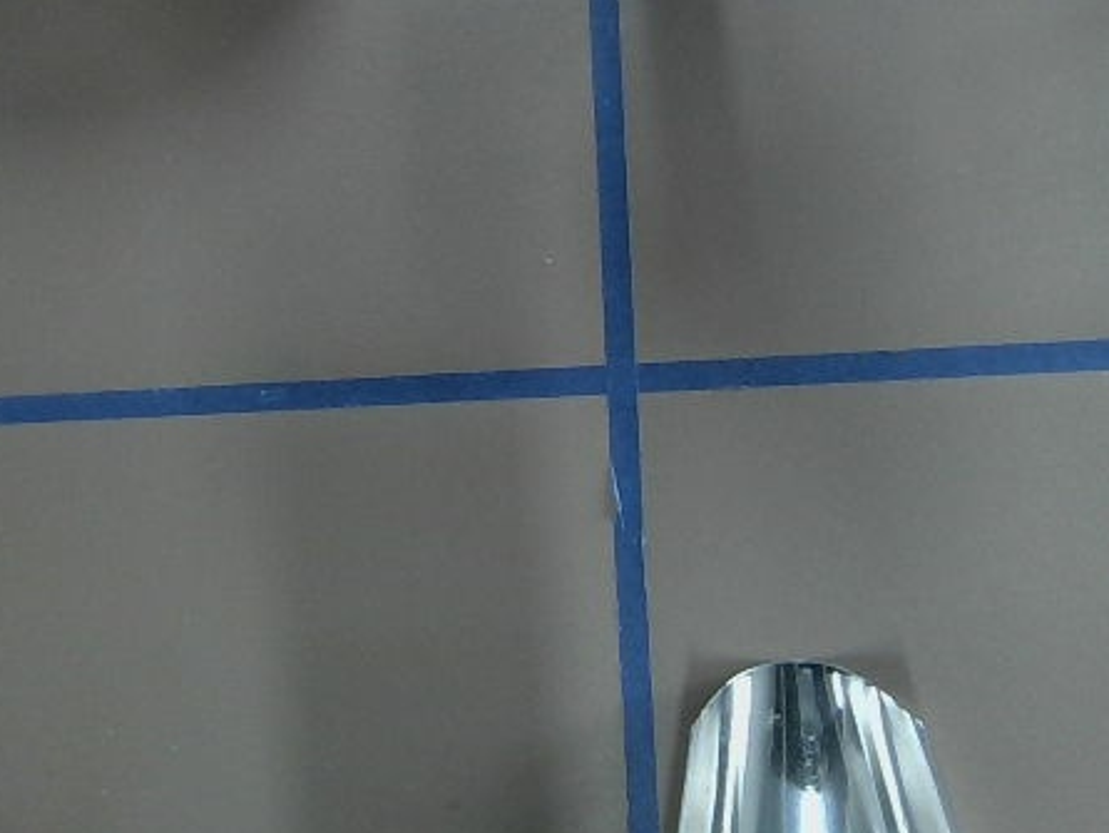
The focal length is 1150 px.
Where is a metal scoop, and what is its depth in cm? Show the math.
Location: (814, 824)
Edges: (685, 794), (938, 794)
Span in the image = 938 − 685 = 253 px
Physical span ≈ 7.8 cm
Depth = focal length × physical span / span in the image = 1150 × 7.8 / 253 = 35.5 cm
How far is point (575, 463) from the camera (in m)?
0.386
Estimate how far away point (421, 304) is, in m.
0.395
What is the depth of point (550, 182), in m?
0.394
